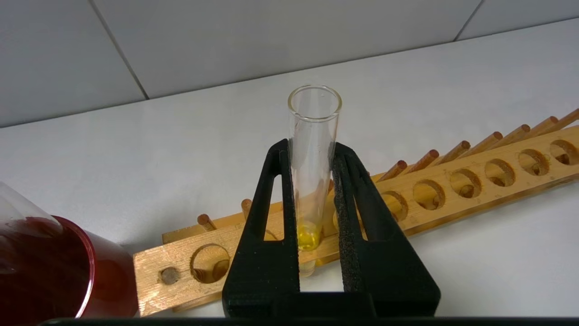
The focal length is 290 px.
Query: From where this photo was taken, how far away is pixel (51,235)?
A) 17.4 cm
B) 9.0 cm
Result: A
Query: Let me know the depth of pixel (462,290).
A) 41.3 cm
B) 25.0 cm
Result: B
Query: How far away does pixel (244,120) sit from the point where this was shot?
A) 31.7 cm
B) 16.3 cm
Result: A
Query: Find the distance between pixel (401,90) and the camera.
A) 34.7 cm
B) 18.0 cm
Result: A
